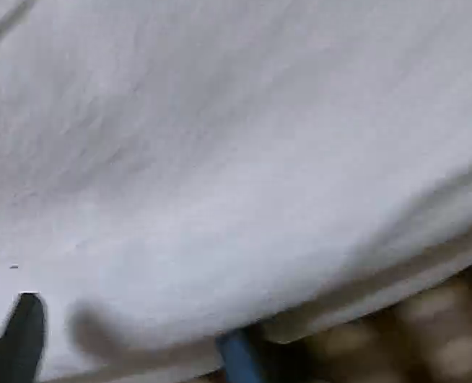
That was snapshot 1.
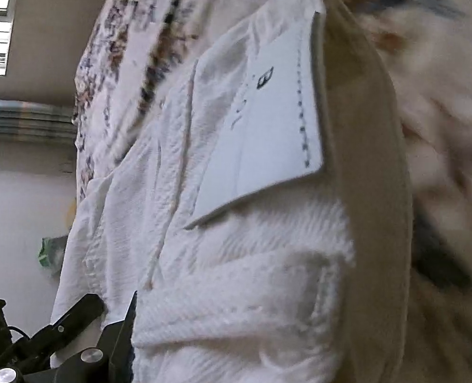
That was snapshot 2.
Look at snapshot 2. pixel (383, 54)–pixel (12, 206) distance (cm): 236.2
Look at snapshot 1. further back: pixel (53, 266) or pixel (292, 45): pixel (53, 266)
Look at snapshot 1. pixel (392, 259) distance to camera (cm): 8.6
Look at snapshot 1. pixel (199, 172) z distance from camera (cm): 8.7
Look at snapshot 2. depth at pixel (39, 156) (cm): 203.4
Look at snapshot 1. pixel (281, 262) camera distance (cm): 8.9
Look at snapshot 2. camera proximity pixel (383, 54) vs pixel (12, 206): pixel (383, 54)
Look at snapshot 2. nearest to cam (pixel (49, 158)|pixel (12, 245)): pixel (12, 245)
